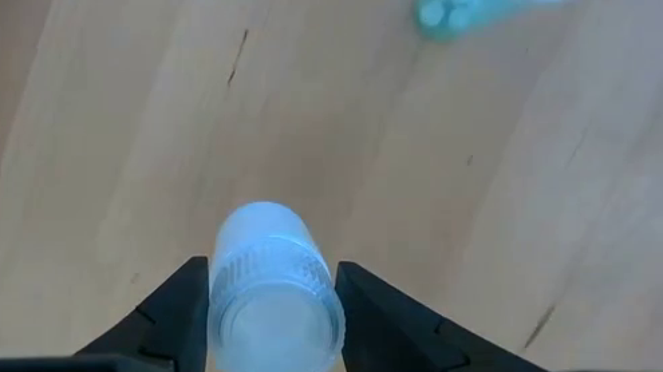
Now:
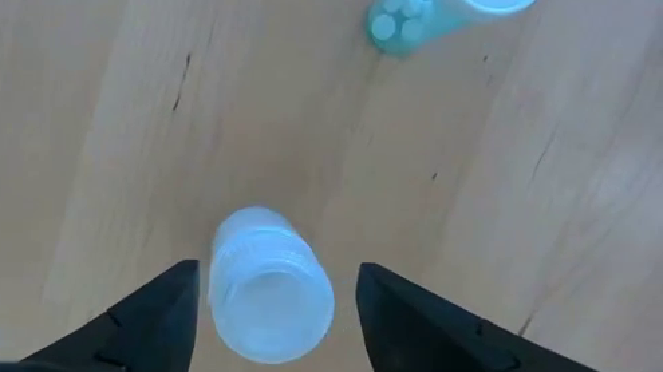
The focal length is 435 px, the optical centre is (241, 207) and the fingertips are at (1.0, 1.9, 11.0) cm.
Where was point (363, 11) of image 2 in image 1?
out of view
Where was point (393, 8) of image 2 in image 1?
out of view
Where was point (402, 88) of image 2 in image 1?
[445, 74]
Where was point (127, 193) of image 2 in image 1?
[174, 166]
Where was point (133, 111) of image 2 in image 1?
[189, 84]
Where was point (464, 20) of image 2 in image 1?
[513, 6]
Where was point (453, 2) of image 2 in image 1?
out of view
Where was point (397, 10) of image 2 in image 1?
out of view
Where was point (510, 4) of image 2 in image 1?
out of view
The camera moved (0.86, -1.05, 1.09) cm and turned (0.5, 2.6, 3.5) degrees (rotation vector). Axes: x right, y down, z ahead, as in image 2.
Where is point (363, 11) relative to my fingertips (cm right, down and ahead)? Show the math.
Same point in image 1: out of view, so can't triangulate
Depth ≈ 15.7 cm
Right of the camera = (x − centre x) × depth / focal length = (363 − 241) × 15.7 / 435 = 4.4 cm
Down from the camera = (y − centre y) × depth / focal length = (11 − 207) × 15.7 / 435 = -7.1 cm
From the fingertips = (right, down, depth) − fingertips = (4.4, -7.1, 15.7) − (1.0, 1.9, 11.0) = (3.4, -9.0, 4.7) cm
Is that point where the fingertips would close? no
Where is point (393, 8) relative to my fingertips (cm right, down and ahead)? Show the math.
Same point in image 1: out of view, so can't triangulate
Depth ≈ 14.4 cm
Right of the camera = (x − centre x) × depth / focal length = (393 − 241) × 14.4 / 435 = 5.0 cm
Down from the camera = (y − centre y) × depth / focal length = (8 − 207) × 14.4 / 435 = -6.6 cm
From the fingertips = (right, down, depth) − fingertips = (5.0, -6.6, 14.4) − (1.0, 1.9, 11.0) = (4.0, -8.5, 3.4) cm
Is that point where the fingertips would close? no
